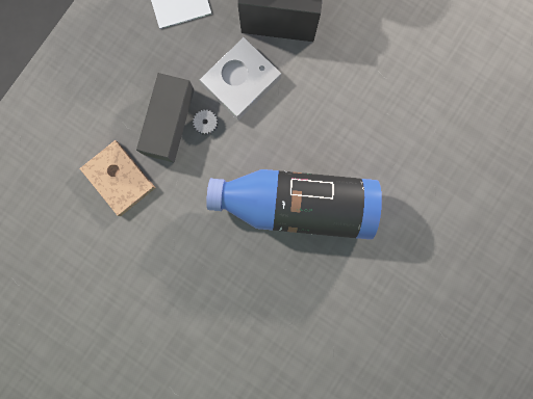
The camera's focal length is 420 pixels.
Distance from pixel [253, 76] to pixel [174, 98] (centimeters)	8 cm
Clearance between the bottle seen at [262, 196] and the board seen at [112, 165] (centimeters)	6 cm
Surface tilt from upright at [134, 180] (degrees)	90 degrees
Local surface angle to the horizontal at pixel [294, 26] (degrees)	90 degrees
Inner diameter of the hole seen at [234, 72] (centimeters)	3 cm
